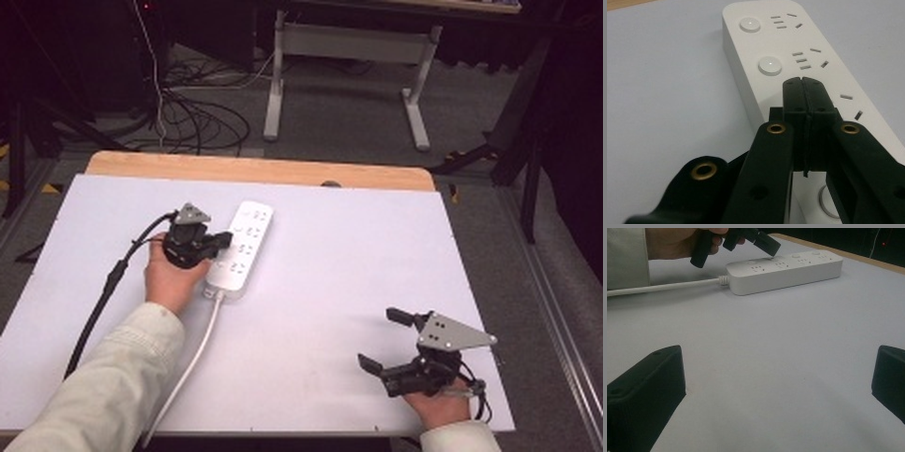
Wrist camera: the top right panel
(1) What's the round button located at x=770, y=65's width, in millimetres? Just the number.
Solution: 14
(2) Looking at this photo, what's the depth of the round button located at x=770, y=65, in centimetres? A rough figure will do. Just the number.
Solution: 14
